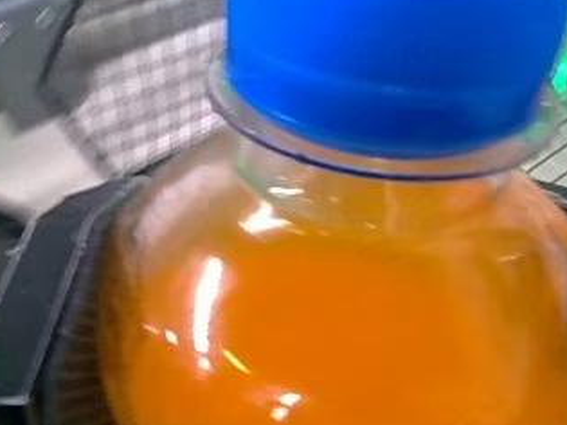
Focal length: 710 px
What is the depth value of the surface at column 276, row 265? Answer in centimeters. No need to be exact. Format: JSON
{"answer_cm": 7}

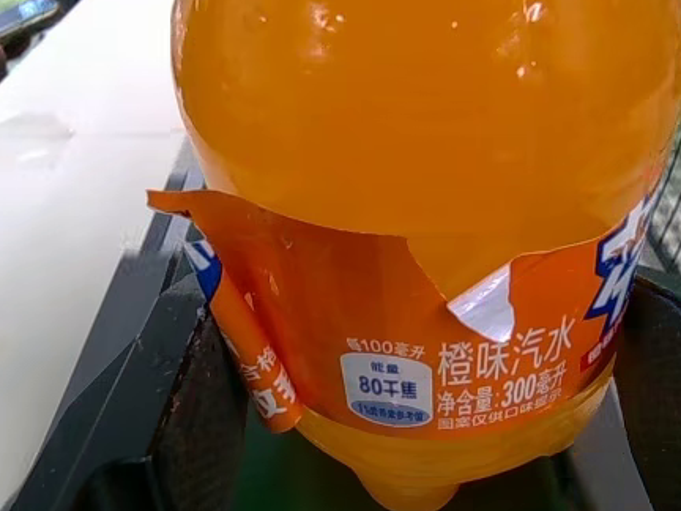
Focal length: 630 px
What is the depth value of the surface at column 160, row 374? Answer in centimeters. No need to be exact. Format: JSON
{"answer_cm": 7}

